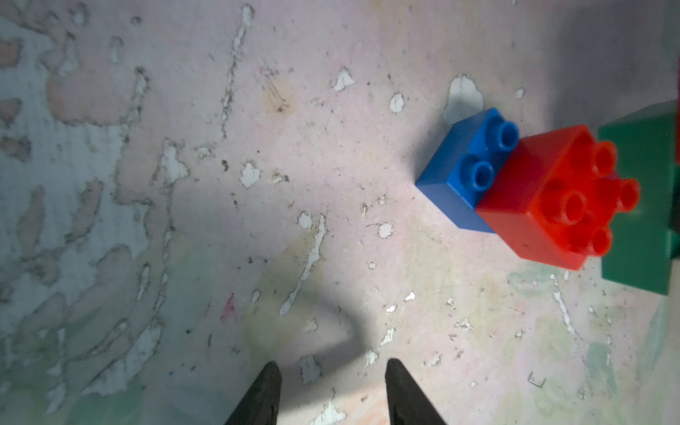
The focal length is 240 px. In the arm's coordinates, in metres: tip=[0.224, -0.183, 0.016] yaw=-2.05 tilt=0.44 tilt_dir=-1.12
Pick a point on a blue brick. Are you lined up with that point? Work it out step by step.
Blue brick: pixel (480, 142)
Spot straight below the gripper: (329, 356)
Offset right in the image ≈ 0.049 m
Offset up in the image ≈ 0.079 m
Image right, in the arm's axes = (cos(yaw), sin(yaw)) = (cos(-2.05), sin(-2.05)) = (-0.461, -0.887)
Image up, in the arm's axes = (-sin(yaw), cos(yaw)) = (0.887, -0.461)
Move = offset right * image right + offset up * image up = 0.049 * (-0.461, -0.887) + 0.079 * (0.887, -0.461) = (0.047, -0.080) m
New position = tip + move = (0.224, -0.183) + (0.047, -0.080) = (0.271, -0.263) m
Length of the move = sqrt(0.047^2 + (-0.080)^2) = 0.093 m
Lined up (within 0.02 m)? 0.093 >= 0.02, so no
